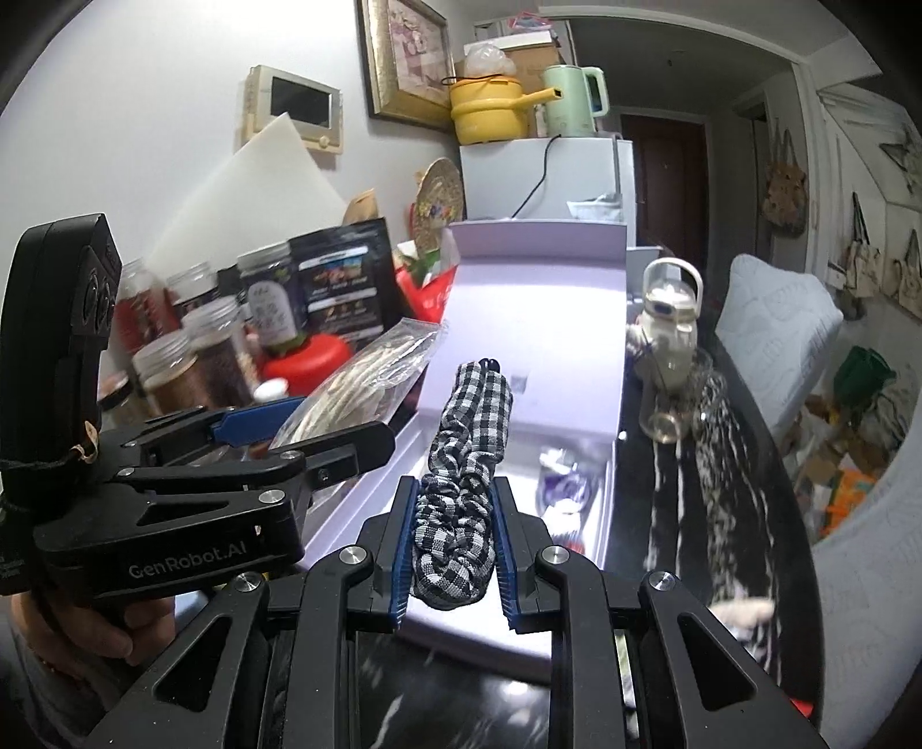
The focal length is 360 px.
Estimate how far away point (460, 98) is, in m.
0.763
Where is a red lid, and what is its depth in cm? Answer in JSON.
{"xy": [311, 355], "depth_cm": 34.5}
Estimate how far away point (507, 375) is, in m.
0.384
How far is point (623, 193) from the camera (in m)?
0.791
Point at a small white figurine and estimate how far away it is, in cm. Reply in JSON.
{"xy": [668, 322], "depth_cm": 42.4}
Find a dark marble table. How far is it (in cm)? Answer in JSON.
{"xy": [662, 535], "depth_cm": 28.0}
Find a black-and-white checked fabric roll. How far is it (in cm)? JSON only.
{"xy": [468, 461], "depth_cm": 11.9}
